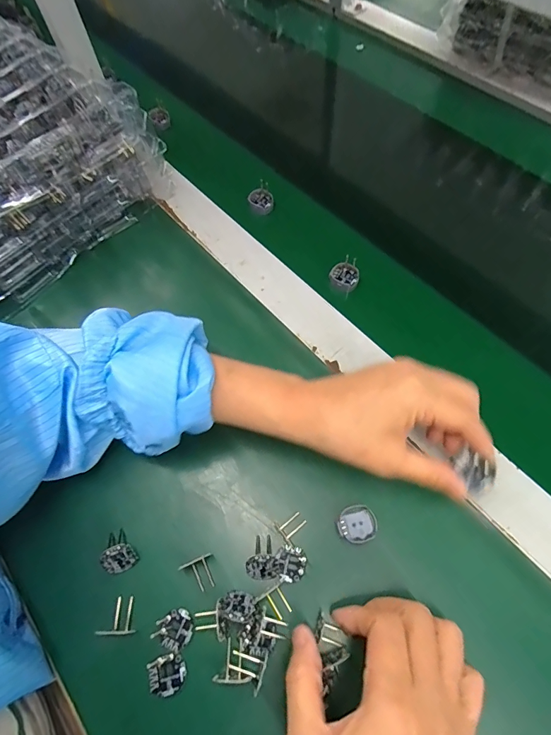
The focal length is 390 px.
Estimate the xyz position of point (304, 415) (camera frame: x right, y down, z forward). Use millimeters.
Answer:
(19, 32, 262)

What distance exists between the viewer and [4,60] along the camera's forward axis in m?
0.41

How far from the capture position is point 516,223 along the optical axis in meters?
0.65

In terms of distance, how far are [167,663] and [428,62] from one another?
782 mm

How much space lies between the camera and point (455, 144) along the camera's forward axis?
65.5 centimetres

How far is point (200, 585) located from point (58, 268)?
1.112 feet

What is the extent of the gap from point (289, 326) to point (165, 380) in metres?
0.15

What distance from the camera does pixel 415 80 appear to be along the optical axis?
610 millimetres

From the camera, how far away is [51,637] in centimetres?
27.5

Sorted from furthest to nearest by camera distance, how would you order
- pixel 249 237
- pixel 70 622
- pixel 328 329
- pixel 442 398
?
pixel 249 237
pixel 328 329
pixel 70 622
pixel 442 398

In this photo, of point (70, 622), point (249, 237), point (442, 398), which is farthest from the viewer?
point (249, 237)

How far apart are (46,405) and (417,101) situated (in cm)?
68.9

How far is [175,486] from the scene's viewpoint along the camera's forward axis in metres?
0.31

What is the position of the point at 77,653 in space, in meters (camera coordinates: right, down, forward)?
(-0.137, 0.197, 0.272)

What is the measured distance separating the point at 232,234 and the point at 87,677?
392mm

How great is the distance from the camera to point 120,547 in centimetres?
28.7

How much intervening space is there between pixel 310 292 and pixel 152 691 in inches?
12.82

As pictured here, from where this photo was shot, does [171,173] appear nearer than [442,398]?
No

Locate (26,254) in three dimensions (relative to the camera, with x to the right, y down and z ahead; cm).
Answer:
(-24.2, -11.0, 38.2)

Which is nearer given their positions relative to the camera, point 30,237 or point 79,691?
point 79,691

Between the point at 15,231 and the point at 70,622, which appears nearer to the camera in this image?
the point at 70,622

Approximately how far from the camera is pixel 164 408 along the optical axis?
0.27 metres

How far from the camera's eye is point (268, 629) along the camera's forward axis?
0.882ft
